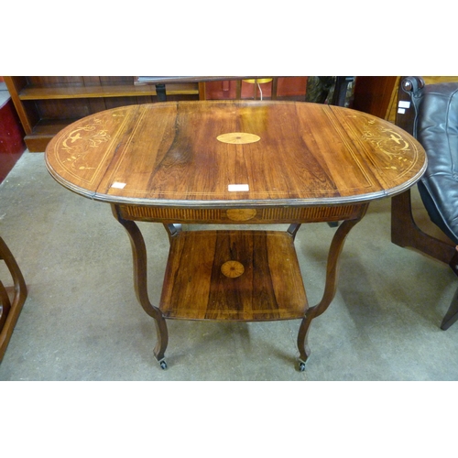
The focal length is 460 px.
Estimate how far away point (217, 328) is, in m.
1.523
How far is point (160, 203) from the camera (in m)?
0.980
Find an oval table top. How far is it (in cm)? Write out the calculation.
Location: (235, 156)
Endpoints: (46, 153), (425, 156)
Size in pixels = sqrt((425 - 46)^2 + (156 - 153)^2) = 379 px
Actual size: about 93.3 cm
Distance from the camera = focal length * actual size / size in pixels = 460 * 93.3 / 379 = 113.2 cm
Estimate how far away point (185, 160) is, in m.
1.109
